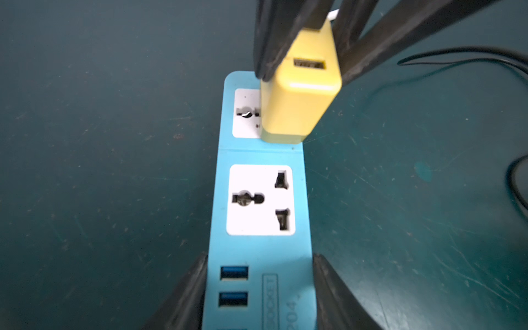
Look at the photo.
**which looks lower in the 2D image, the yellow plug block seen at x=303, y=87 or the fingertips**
In the 2D image, the fingertips appear lower than the yellow plug block seen at x=303, y=87.

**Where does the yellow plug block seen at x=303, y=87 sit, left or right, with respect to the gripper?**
Right for the yellow plug block seen at x=303, y=87.

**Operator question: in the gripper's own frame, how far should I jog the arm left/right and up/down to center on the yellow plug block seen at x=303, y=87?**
You'd move 0.015 meters right and 0.080 meters up.

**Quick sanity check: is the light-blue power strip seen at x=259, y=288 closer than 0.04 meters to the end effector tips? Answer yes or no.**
yes

